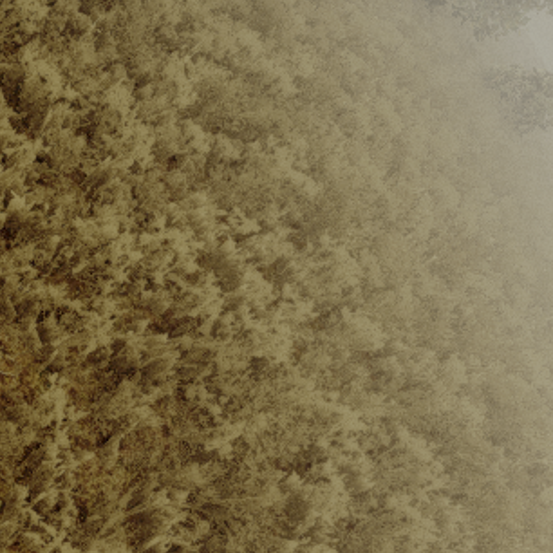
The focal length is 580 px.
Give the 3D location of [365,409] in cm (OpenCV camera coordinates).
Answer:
(82, 126, 607)

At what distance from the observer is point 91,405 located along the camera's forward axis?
3807 mm

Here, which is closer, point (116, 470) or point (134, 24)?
point (116, 470)

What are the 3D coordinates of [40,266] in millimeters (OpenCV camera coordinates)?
(-1809, -80, 4215)

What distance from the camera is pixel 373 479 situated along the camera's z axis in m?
6.06

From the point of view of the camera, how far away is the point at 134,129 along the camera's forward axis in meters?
5.01

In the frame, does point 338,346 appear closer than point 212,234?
No

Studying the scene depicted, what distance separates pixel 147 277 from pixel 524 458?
21.4 ft

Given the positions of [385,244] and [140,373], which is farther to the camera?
[385,244]

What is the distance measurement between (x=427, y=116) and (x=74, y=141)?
409 inches

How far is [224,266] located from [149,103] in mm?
1822

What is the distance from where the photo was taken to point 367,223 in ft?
28.5

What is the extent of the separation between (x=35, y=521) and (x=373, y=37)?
471 inches

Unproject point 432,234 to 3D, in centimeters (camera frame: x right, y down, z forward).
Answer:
(265, -81, 1066)

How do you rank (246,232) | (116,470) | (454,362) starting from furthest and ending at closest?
(454,362)
(246,232)
(116,470)

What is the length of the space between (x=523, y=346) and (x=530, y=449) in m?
2.07

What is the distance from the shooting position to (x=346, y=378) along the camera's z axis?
681 cm

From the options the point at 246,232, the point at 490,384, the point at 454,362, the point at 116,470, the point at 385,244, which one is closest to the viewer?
the point at 116,470

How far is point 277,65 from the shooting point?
24.7 ft

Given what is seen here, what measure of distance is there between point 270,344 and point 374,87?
806 centimetres

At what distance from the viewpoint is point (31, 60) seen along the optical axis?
4.27 meters

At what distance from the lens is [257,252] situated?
20.3 feet

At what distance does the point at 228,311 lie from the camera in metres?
5.35
